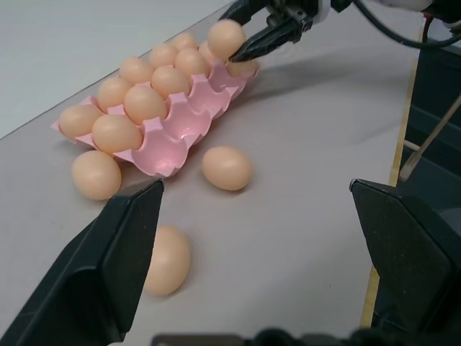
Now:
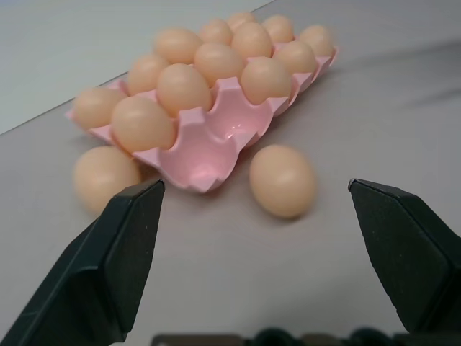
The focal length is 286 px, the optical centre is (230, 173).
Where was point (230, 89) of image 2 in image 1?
[180, 102]
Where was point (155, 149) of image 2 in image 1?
[129, 150]
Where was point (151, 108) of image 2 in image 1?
[123, 120]
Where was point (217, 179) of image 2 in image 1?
[175, 168]
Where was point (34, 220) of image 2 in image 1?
[39, 208]
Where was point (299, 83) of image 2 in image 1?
[230, 94]
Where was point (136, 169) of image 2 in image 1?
[116, 164]
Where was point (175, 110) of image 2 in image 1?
[139, 120]
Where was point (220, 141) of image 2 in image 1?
[175, 141]
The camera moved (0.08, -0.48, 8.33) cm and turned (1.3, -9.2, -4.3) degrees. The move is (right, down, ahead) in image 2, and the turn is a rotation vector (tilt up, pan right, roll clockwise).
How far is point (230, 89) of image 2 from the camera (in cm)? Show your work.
Match in image 1: (180, 102)
Lens distortion: small
Without the rotation = (180, 102) rotated by (-1.3, 9.2, 4.3) degrees = (232, 108)
Disparity in y = 108 - 89 = 19 px
Pixels from centre = 108 - 173 = -65 px
Depth = (focal length * move down - pixels from centre * move ahead) / disparity = (286 * (-0.48) - (-65) * 8.33) / 19 = (-137.28 - (-541.45)) / 19 = 404.17 / 19 = 21.3 cm
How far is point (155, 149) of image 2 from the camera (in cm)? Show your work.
Match in image 1: (129, 150)
Lens distortion: small
Without the rotation = (129, 150) rotated by (-1.3, 9.2, 4.3) degrees = (180, 152)
Disparity in x = 180 - 155 = 25 px
Pixels from centre = 180 - 230 = -50 px
Depth = (focal length * move right - pixels from centre * move ahead) / disparity = (286 * 0.08 - (-50) * 8.33) / 25 = (22.88 - (-416.5)) / 25 = 439.38 / 25 = 17.6 cm
